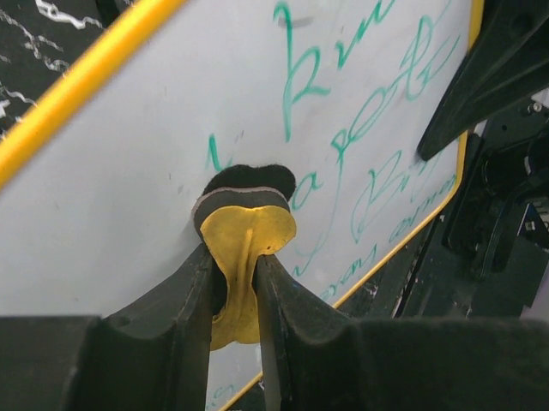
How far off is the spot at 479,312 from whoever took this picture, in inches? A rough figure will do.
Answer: 16
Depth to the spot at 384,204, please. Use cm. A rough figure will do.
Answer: 24
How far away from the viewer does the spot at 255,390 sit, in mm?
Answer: 337
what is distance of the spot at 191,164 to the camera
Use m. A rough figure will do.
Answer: 0.12
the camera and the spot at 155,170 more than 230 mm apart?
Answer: Nope.
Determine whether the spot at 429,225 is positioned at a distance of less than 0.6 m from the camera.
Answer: Yep.
